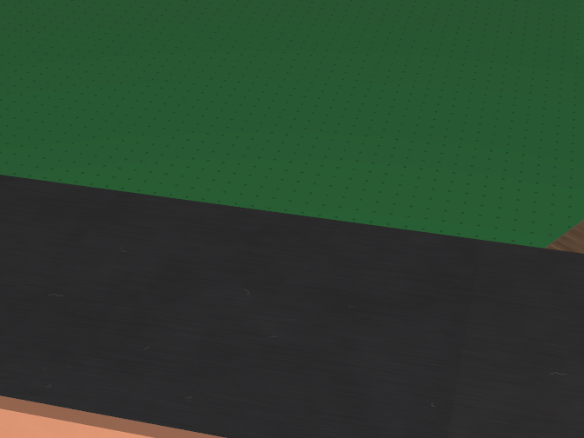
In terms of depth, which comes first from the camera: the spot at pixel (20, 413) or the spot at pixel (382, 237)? Of the spot at pixel (20, 413) and the spot at pixel (382, 237), nearest the camera position is the spot at pixel (20, 413).
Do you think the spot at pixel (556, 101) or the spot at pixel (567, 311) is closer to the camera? Out of the spot at pixel (556, 101) and the spot at pixel (567, 311), closest to the camera is the spot at pixel (567, 311).
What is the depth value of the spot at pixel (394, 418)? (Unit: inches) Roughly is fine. Relative to the camera, the spot at pixel (394, 418) sits at a depth of 27 in.
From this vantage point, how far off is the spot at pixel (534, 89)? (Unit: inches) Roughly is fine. The distance from the camera to the spot at pixel (534, 89) is 98 in.
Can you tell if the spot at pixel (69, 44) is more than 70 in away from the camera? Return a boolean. True
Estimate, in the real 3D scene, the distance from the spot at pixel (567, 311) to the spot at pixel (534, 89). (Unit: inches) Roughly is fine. The spot at pixel (534, 89) lies at a distance from the spot at pixel (567, 311) of about 72 in.
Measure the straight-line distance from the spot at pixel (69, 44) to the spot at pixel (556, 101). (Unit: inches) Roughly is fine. Taking depth into account, the spot at pixel (69, 44) and the spot at pixel (556, 101) are 51 in apart.
